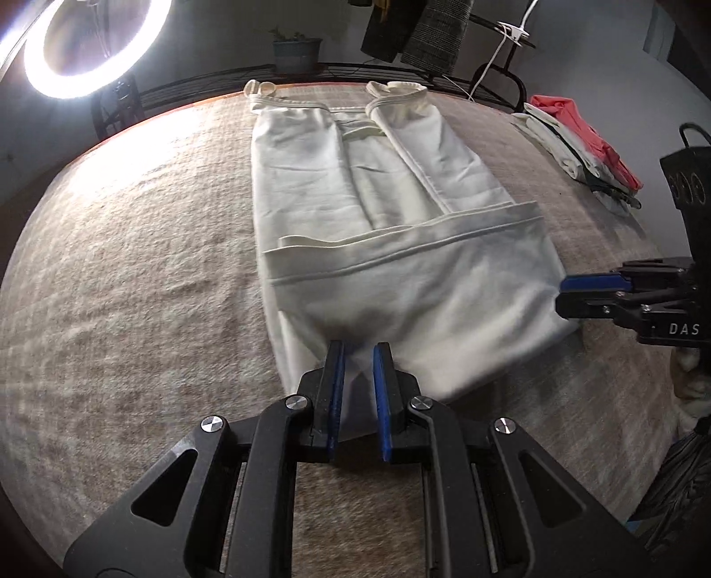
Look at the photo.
What's the distance to the spot at pixel (494, 429) from the camera position?
[A] 6 cm [B] 10 cm
A

What's the distance to the spot at pixel (345, 482) from the camera position?
[A] 6 cm [B] 10 cm [C] 4 cm
B

What's the distance to the spot at pixel (323, 169) from the camera position?
[A] 21 cm [B] 12 cm
A

What's the distance to the spot at pixel (293, 146) from the camera position?
[A] 10 cm [B] 22 cm
B

What's the distance to the spot at pixel (274, 303) from the camera position?
[A] 14 cm [B] 7 cm
A

What's the distance to the spot at pixel (443, 299) from the camera position?
[A] 15 cm [B] 66 cm [C] 32 cm
A

I want to know how far the spot at pixel (295, 387) is from the camera.
[A] 7 cm [B] 12 cm [C] 19 cm
B

